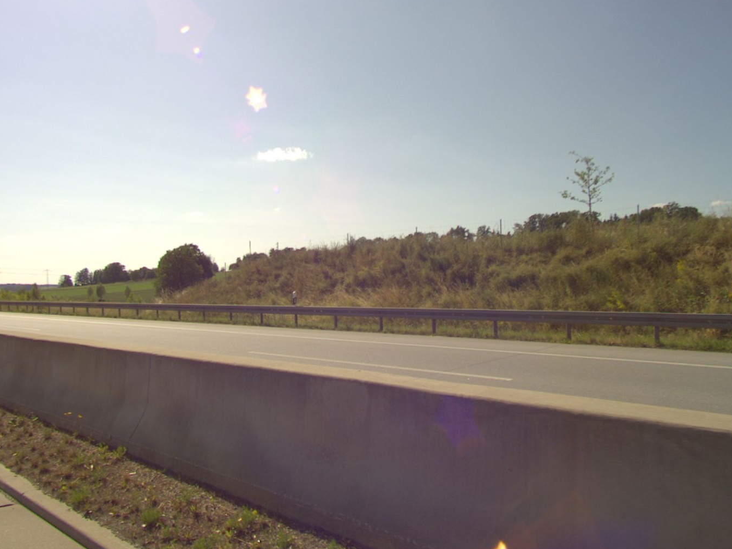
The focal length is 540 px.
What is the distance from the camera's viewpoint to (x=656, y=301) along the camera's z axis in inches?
663

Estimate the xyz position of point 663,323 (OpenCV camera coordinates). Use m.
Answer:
(6.80, 1.10, 12.94)

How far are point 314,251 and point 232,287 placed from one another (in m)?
5.28

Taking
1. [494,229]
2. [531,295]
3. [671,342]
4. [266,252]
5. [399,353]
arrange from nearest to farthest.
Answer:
[399,353] < [671,342] < [531,295] < [494,229] < [266,252]

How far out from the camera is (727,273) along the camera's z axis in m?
17.2

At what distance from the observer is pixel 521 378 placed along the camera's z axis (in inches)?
323

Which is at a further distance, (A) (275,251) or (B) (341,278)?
(A) (275,251)

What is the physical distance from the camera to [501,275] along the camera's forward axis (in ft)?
70.3

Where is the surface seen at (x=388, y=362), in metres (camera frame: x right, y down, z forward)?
(0.39, 1.57, 9.91)

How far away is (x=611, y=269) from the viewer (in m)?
19.2

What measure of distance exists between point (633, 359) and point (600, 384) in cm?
346

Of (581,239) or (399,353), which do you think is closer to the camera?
(399,353)

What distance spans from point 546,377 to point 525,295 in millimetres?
12249

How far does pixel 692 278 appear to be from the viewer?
56.7 ft

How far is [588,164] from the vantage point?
27.5 meters

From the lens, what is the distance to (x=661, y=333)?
1578 cm

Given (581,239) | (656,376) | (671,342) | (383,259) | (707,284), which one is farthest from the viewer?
(383,259)

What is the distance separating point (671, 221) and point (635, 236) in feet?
4.31

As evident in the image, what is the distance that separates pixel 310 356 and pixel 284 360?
2.72ft

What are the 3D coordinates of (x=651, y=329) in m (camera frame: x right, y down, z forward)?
(8.15, 1.53, 16.18)

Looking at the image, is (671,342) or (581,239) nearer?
(671,342)

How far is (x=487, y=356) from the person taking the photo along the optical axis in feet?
35.9

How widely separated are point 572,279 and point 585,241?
299 centimetres
